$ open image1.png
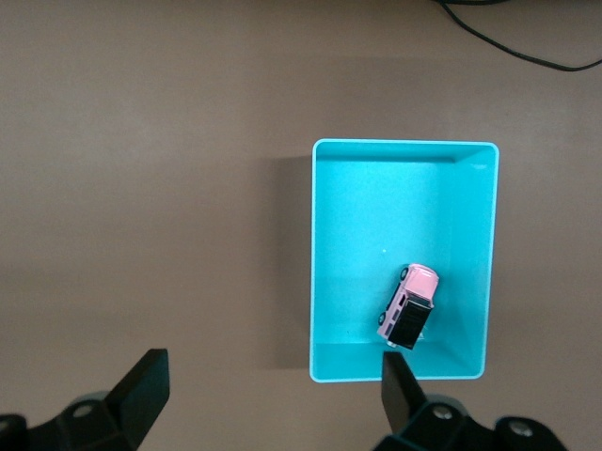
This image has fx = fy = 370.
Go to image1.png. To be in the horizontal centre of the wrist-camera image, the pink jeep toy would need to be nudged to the left.
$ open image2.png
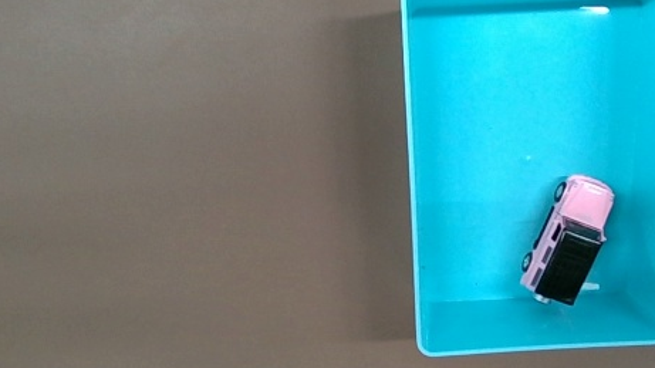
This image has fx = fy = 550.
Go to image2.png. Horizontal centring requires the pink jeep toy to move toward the left.
